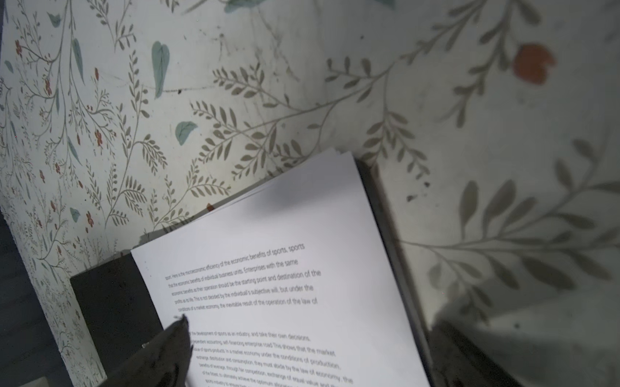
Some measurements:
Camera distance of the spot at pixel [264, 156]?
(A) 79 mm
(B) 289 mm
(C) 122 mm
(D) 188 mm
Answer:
C
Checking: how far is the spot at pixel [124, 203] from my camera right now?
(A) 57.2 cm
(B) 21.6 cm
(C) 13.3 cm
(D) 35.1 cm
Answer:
B
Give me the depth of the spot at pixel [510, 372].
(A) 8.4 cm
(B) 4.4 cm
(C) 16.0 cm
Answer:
A
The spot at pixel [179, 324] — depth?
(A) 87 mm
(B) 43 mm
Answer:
A
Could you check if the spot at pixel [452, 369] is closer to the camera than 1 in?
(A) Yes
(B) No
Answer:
B
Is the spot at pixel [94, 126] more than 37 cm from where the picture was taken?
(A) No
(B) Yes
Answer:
A
